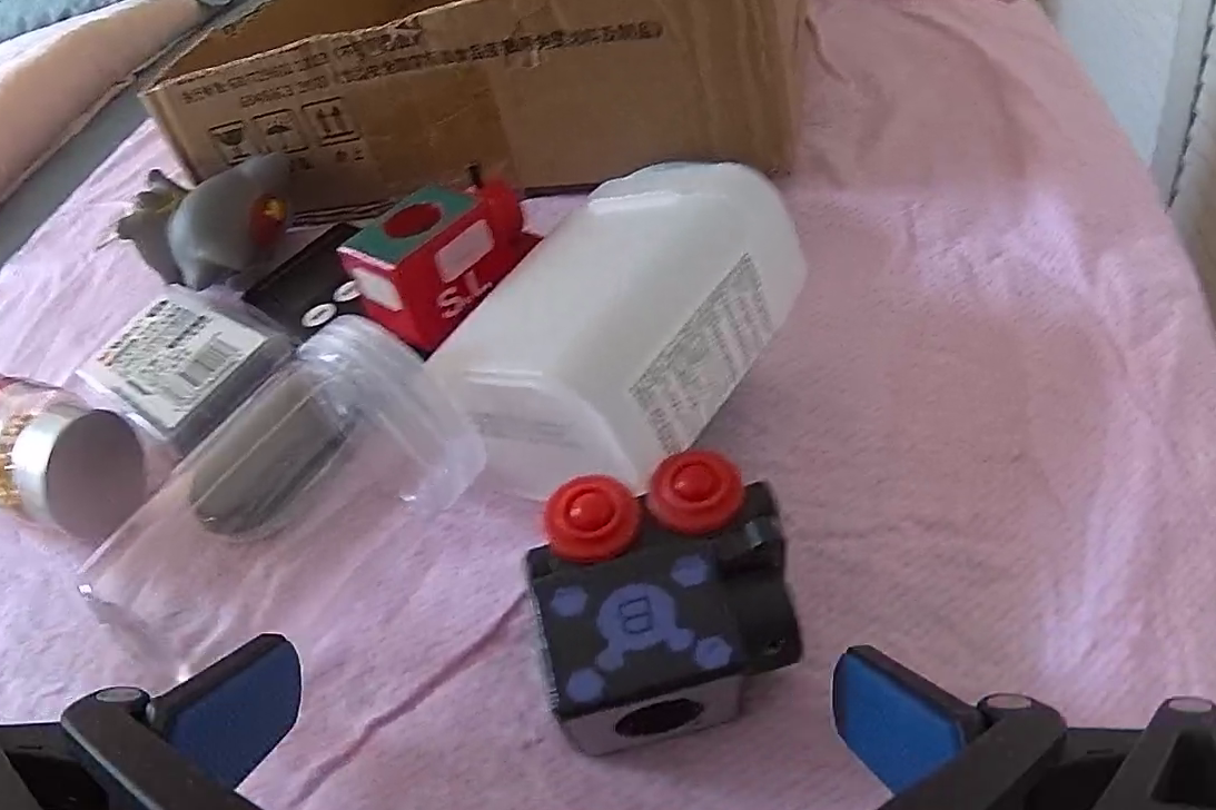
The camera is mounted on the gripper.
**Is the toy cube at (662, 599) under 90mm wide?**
Yes.

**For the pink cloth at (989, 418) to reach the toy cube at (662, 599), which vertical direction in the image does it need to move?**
Down.

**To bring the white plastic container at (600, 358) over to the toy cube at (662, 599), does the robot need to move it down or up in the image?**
Down.

